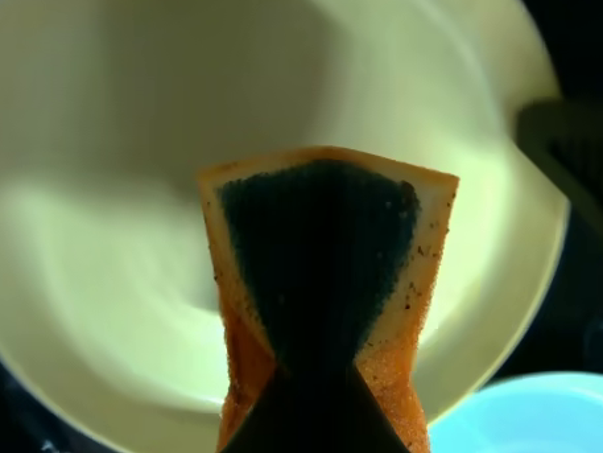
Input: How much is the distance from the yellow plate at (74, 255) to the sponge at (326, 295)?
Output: It comes to 0.10 meters.
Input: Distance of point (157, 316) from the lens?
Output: 0.14 meters, roughly.
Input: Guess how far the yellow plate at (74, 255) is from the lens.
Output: Roughly 0.14 meters from the viewpoint.
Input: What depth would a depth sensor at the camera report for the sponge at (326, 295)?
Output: It's 0.08 meters away.
